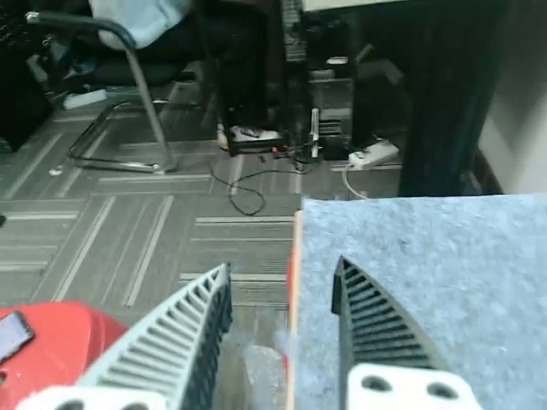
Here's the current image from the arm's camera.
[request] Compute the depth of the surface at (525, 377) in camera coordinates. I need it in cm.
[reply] 23 cm
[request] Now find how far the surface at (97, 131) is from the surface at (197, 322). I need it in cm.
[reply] 236 cm
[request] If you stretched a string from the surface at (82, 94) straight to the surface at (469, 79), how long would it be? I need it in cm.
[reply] 237 cm
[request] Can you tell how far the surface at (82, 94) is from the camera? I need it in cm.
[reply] 252 cm
